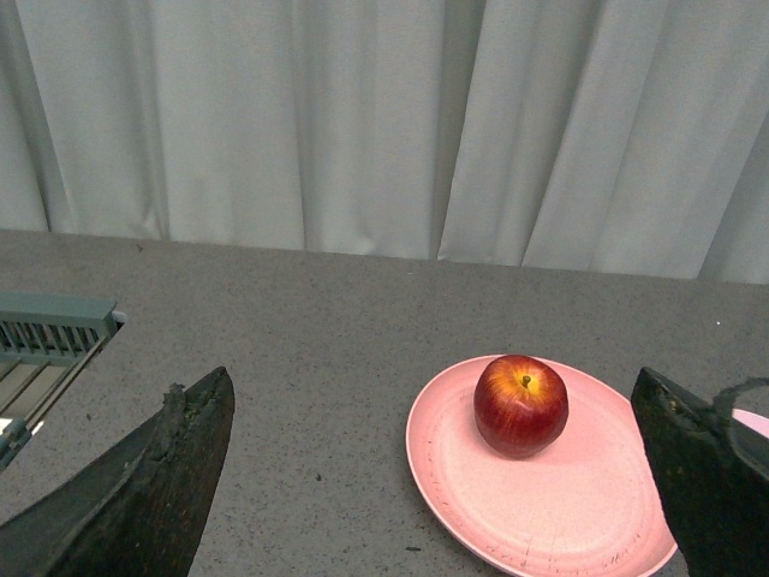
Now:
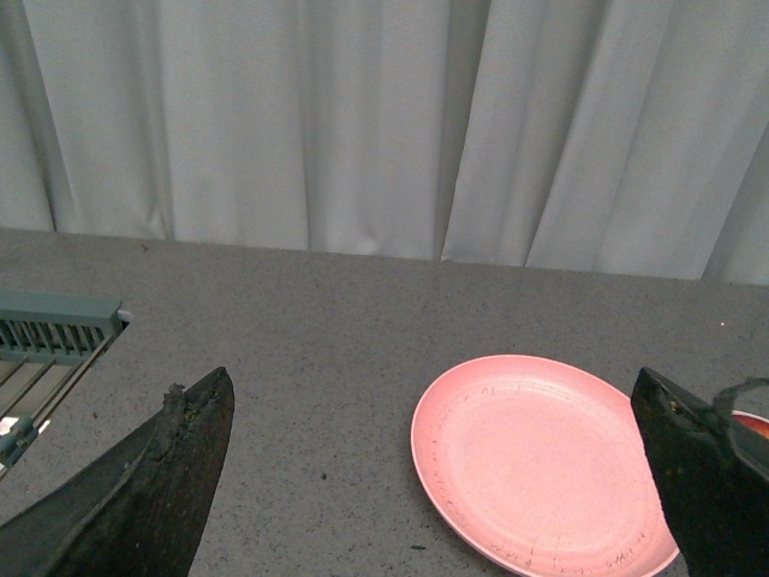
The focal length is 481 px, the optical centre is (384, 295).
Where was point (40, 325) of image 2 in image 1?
[34, 326]
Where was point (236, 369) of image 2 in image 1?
[231, 370]
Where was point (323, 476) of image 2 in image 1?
[318, 477]
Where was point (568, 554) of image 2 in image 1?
[564, 555]
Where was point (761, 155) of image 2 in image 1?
[756, 154]
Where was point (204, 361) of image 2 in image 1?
[199, 362]
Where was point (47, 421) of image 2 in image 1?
[40, 422]
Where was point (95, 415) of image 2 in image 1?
[89, 416]
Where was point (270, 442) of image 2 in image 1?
[265, 444]
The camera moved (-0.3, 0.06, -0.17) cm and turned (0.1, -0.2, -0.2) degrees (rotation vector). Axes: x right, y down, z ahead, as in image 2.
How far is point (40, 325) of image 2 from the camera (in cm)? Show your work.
Match in image 1: (34, 326)
Lens distortion: small
Corrected for the turn = (34, 326) rotated by (-0.1, 0.2, 0.2) degrees = (36, 326)
Shift in x = 36 - 40 = -4 px, too small to triangulate
Depth by eye ≈ 56.9 cm
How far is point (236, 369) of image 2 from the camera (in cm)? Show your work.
Match in image 1: (231, 370)
Lens distortion: small
Corrected for the turn = (231, 370) rotated by (-0.1, 0.2, 0.2) degrees = (233, 370)
Shift in x = 233 - 236 = -3 px, too small to triangulate
Depth by eye ≈ 50.1 cm
